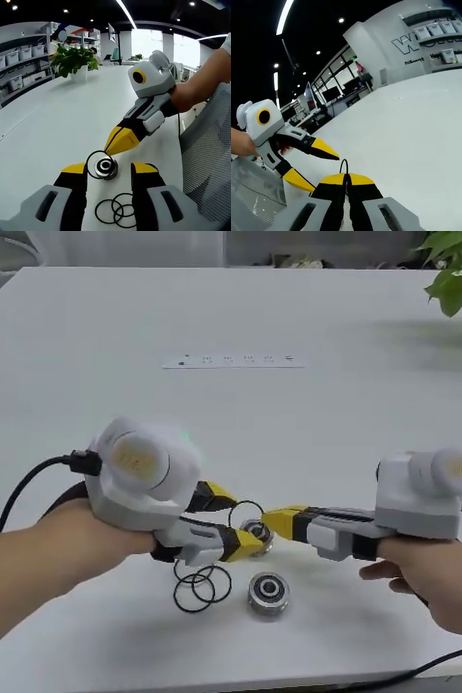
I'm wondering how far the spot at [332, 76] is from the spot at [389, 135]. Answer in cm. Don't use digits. three hundred eighty-one centimetres
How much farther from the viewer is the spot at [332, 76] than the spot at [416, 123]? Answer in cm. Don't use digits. three hundred forty-five centimetres
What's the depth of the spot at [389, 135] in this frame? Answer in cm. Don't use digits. twenty-four centimetres
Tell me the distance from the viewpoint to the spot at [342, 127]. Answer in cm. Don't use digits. forty-eight centimetres
